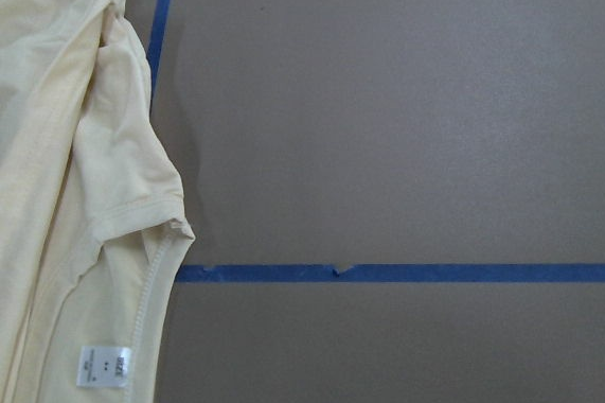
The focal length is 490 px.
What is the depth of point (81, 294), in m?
0.28
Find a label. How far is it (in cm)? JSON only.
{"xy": [104, 365], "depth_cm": 26.1}
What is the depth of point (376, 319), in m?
0.26
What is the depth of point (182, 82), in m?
0.33
